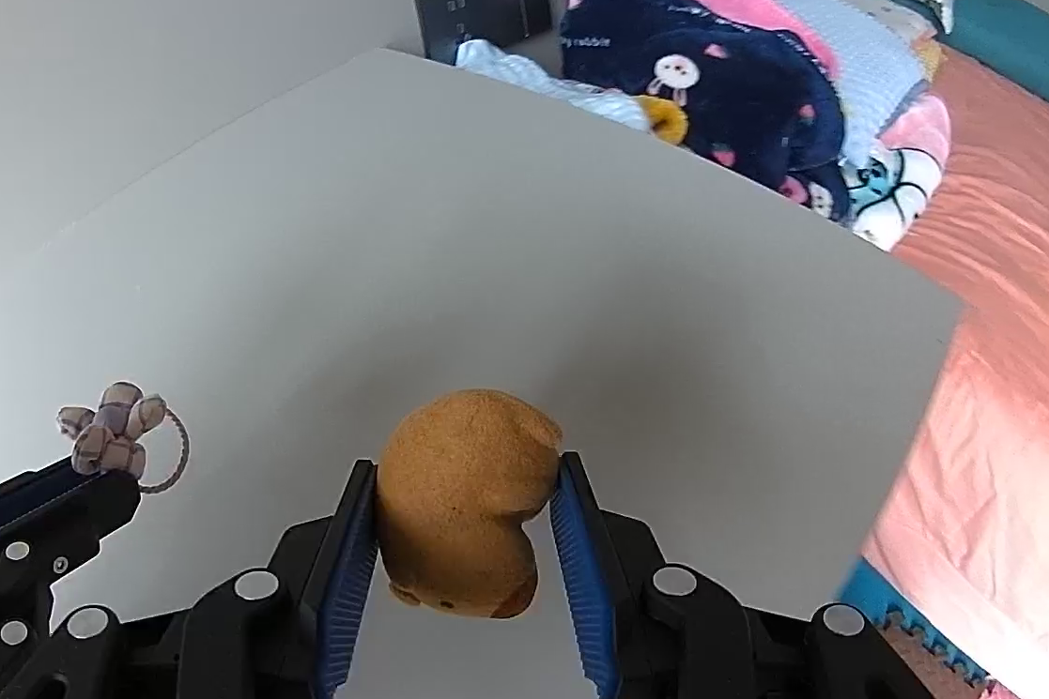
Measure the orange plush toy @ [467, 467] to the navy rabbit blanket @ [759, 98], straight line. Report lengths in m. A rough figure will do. 0.45
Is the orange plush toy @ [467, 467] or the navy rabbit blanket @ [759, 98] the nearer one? orange plush toy
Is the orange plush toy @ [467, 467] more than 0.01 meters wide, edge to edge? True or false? True.
